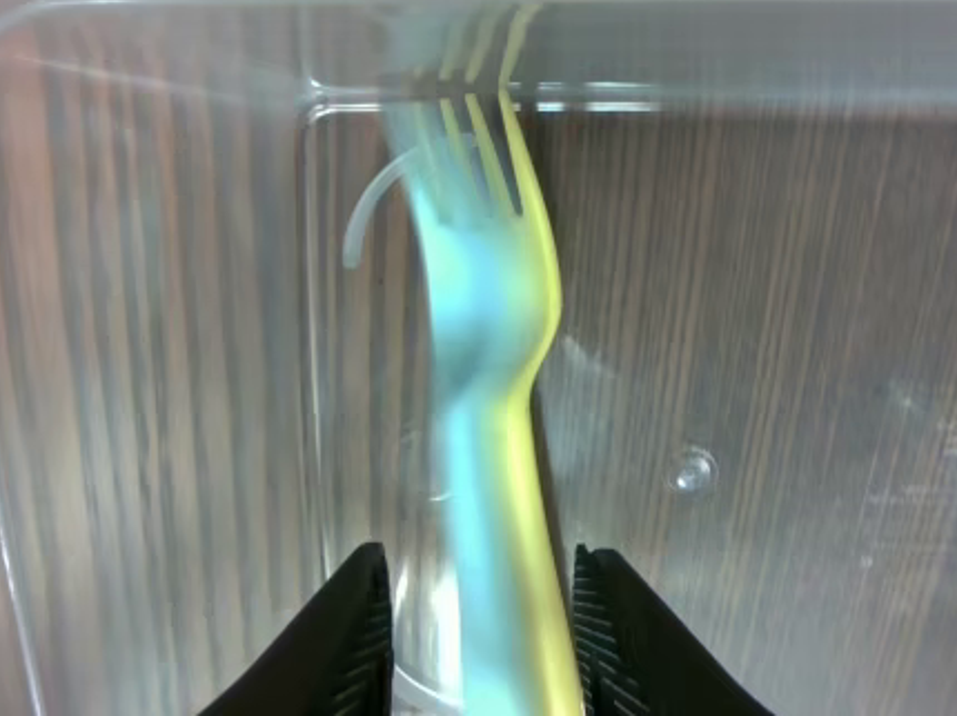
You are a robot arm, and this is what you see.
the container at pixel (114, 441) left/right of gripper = left
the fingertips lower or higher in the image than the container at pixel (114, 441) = lower
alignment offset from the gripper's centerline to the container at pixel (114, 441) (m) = 0.091 to the left; 0.027 down
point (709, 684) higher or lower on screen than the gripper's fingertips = lower
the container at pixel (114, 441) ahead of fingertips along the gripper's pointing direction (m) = 0.069
